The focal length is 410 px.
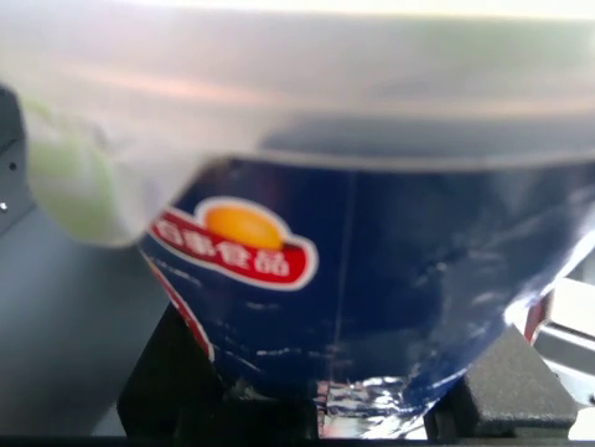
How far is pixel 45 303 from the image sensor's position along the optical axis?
27.0 cm

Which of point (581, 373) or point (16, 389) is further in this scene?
point (581, 373)

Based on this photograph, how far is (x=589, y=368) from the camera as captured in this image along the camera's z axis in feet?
1.22

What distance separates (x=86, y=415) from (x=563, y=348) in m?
0.40

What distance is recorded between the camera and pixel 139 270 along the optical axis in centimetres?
28.5

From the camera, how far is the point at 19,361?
24.6cm

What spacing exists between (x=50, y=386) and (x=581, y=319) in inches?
17.03

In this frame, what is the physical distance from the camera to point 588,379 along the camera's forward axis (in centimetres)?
36.9

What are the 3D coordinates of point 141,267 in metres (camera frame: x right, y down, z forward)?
(-0.111, 0.031, 0.287)

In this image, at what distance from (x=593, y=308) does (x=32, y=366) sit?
1.508 feet

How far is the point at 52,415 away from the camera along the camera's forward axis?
0.23m

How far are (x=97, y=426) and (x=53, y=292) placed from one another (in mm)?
100

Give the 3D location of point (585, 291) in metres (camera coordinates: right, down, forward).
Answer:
(0.275, 0.065, 0.392)

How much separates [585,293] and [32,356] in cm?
46.2

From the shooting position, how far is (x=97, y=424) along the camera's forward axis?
22.5 cm

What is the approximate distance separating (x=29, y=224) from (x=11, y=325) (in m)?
0.09

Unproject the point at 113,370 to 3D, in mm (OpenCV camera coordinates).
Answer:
(-112, 90, 243)

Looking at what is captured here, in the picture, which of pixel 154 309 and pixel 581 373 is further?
pixel 581 373

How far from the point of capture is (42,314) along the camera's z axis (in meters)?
0.27

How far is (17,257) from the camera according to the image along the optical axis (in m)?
0.29
